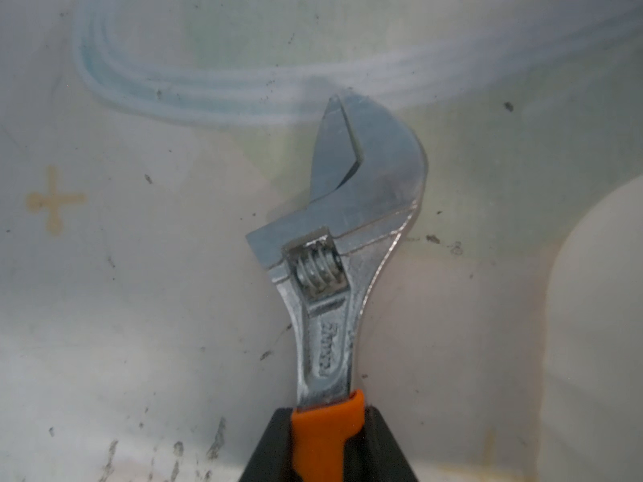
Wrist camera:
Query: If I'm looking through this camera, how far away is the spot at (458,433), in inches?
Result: 3.6
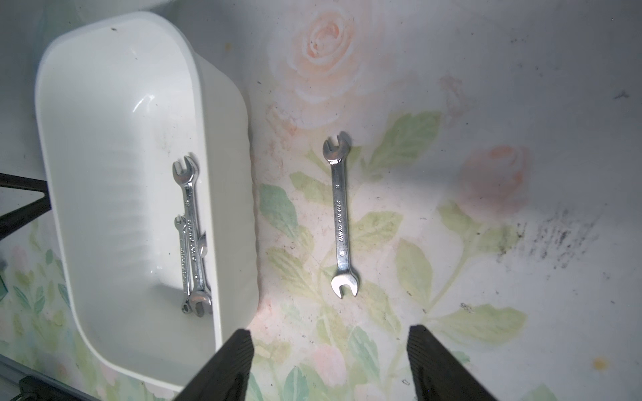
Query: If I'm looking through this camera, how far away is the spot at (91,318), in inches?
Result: 8.0
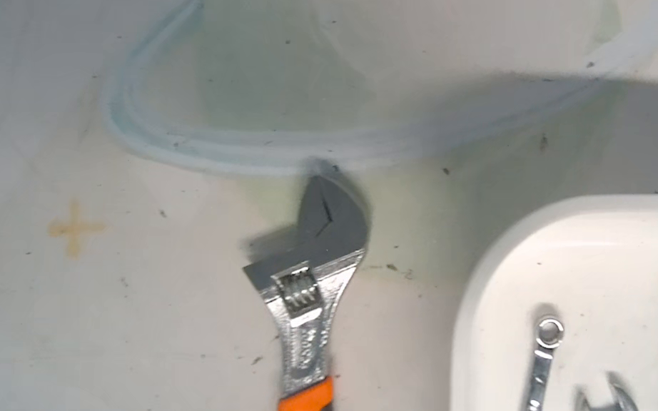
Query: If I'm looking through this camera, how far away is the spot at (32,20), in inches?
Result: 9.8
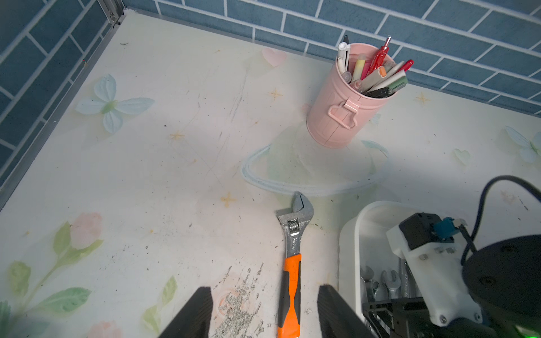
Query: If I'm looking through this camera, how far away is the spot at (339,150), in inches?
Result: 13.6
